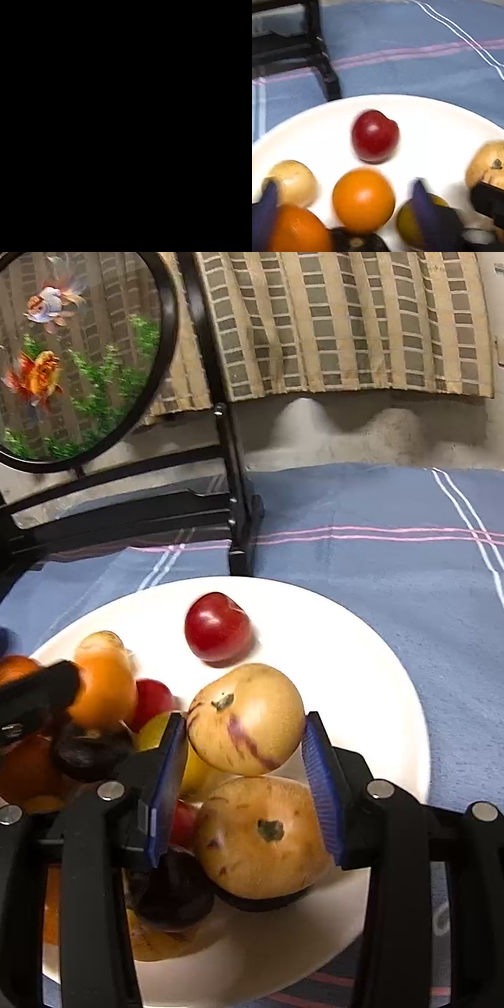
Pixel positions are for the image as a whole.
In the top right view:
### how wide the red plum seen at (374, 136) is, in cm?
4.0 centimeters

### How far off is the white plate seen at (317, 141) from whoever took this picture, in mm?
237 millimeters

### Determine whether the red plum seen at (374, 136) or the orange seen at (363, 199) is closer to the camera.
The orange

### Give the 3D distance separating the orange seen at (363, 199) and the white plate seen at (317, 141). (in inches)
4.0 inches

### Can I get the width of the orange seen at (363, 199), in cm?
3.6 centimeters

